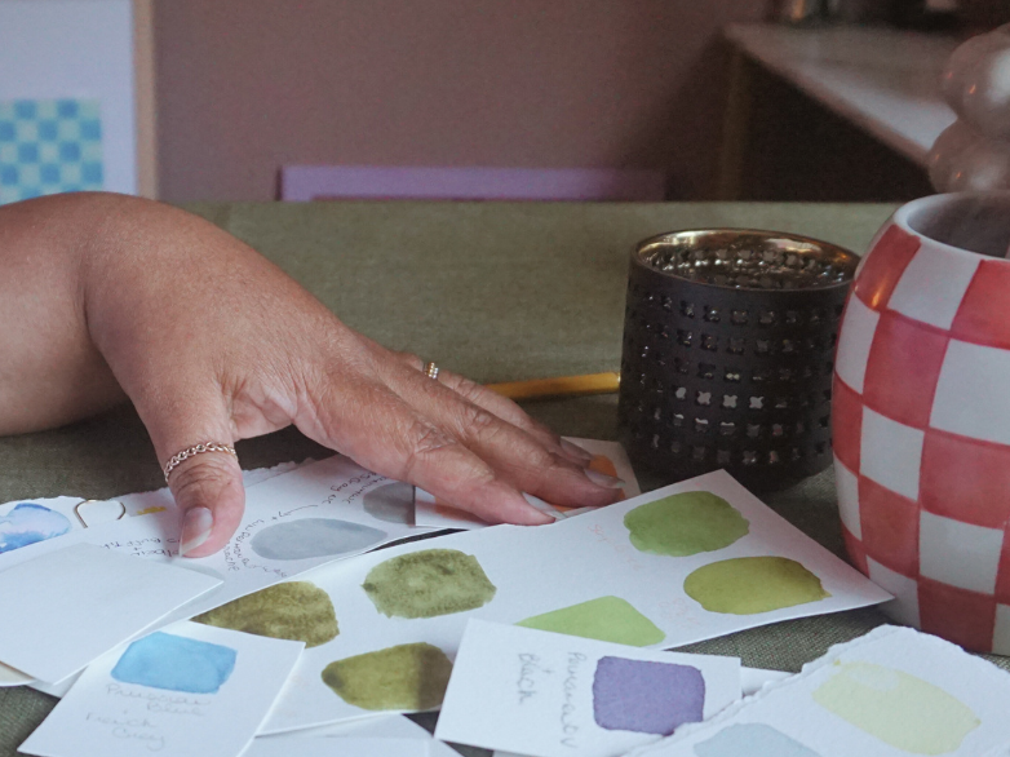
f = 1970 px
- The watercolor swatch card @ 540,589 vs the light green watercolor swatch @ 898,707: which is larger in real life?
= watercolor swatch card
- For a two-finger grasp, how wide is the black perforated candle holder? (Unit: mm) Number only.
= 71
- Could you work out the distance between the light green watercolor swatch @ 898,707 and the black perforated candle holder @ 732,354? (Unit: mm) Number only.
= 141
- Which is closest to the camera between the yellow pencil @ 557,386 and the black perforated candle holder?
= black perforated candle holder
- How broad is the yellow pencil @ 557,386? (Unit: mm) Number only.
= 6
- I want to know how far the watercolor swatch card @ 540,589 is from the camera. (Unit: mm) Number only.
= 536
